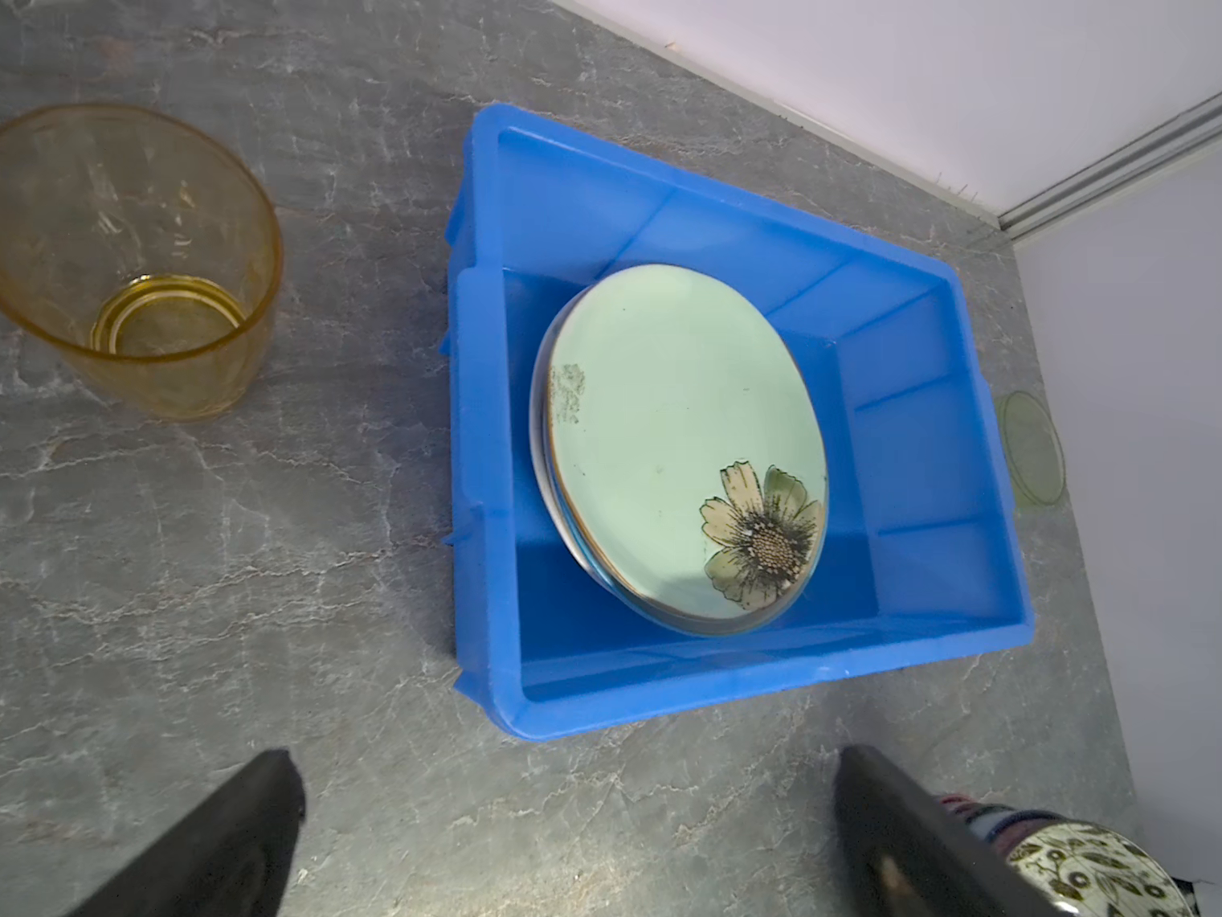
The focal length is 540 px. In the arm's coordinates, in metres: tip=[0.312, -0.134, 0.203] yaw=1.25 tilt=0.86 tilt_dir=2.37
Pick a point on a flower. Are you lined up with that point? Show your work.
Flower: pixel (773, 550)
Where the gripper would land if lowered vertically: (370, 698)
Offset right in the image: about 0.220 m
Offset up in the image: about 0.072 m
Image right, in the arm's axes = (cos(yaw), sin(yaw)) = (cos(1.25), sin(1.25)) = (0.315, 0.949)
Image up, in the arm's axes = (-sin(yaw), cos(yaw)) = (-0.949, 0.315)
Move = offset right * image right + offset up * image up = 0.220 * (0.315, 0.949) + 0.072 * (-0.949, 0.315) = (0.001, 0.231) m
Target = tip + move = (0.312, -0.134) + (0.001, 0.231) = (0.313, 0.097) m
Distance to move = sqrt(0.001^2 + 0.231^2) = 0.231 m
Lined up (within 0.02 m)? 0.231 >= 0.02, so no
